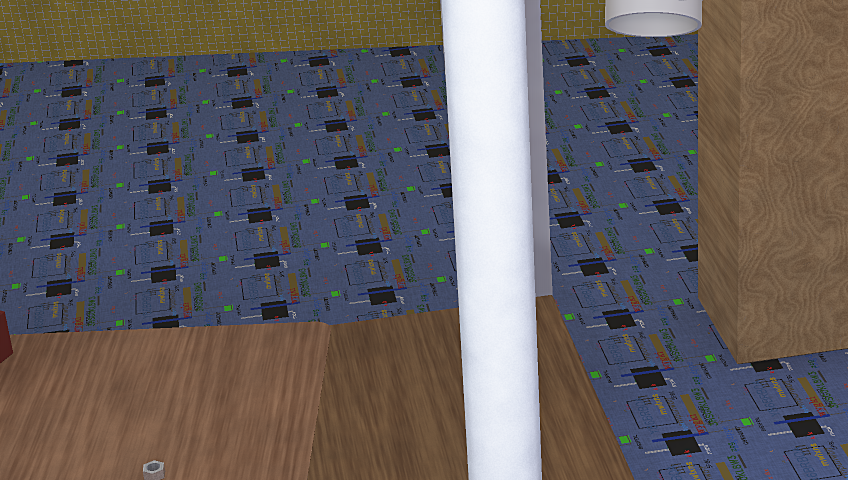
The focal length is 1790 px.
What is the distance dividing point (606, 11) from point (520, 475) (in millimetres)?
516

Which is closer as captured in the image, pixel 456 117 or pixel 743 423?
pixel 456 117

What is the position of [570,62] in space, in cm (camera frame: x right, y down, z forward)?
(33.4, -40.4, 407.2)

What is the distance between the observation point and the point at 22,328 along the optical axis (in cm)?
316.2

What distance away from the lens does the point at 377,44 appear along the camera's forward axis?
4.236 m

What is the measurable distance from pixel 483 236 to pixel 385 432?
0.593 m

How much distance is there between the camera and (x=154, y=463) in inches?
55.89

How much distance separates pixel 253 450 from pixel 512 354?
0.571 m

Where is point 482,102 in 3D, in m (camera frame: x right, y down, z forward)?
(0.028, -0.065, 0.852)

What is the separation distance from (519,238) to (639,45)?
3.308 m

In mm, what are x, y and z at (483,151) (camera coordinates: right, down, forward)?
(29, -43, 863)

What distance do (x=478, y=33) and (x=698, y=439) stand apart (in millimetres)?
1956

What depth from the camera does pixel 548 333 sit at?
1571 mm

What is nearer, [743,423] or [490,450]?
[490,450]

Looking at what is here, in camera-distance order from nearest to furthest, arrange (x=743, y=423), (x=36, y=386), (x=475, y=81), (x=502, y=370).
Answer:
(x=475, y=81), (x=502, y=370), (x=36, y=386), (x=743, y=423)

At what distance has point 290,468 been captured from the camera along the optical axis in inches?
55.68

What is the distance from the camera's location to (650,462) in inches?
105.02

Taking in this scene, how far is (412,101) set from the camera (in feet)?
12.920

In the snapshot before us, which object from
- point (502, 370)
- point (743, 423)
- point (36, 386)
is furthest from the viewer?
point (743, 423)

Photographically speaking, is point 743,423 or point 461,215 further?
point 743,423

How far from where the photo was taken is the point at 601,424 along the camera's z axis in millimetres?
1439

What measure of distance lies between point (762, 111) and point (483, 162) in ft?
6.196

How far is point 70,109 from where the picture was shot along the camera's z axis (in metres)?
4.036
